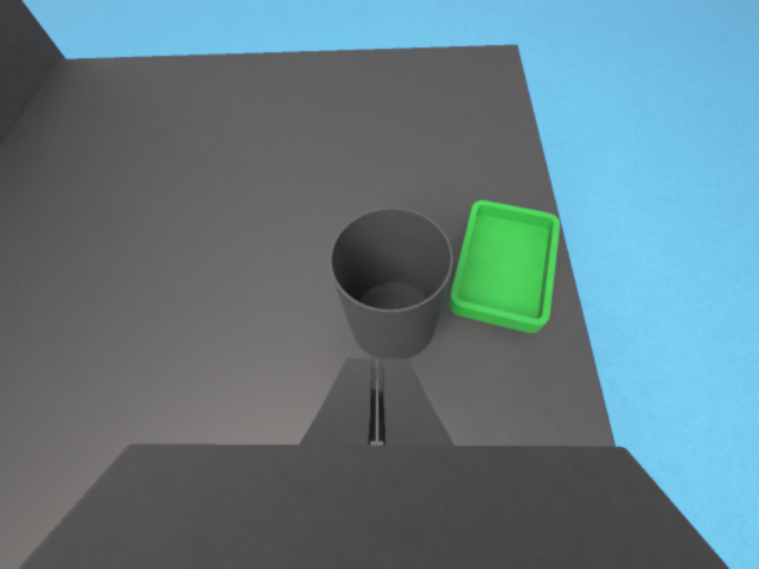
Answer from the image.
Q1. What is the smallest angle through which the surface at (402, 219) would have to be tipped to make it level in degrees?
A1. 89°

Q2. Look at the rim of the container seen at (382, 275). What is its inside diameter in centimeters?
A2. 8.2 cm

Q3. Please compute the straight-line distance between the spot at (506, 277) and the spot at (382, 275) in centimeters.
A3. 12.1 cm

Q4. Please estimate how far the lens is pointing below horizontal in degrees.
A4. 61°

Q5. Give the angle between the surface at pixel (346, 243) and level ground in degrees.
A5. 89°

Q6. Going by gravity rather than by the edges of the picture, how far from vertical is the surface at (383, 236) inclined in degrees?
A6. 1°

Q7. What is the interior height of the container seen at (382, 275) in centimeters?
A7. 10.8 cm

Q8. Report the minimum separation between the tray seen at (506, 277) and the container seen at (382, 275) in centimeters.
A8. 1.4 cm

